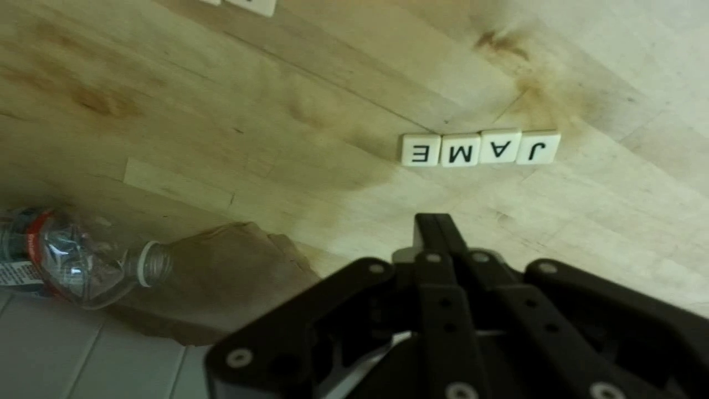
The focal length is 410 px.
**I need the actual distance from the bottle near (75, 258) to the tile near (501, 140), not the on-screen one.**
approximately 0.239 m

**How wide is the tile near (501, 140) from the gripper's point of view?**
approximately 0.018 m

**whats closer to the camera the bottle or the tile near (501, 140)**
the tile

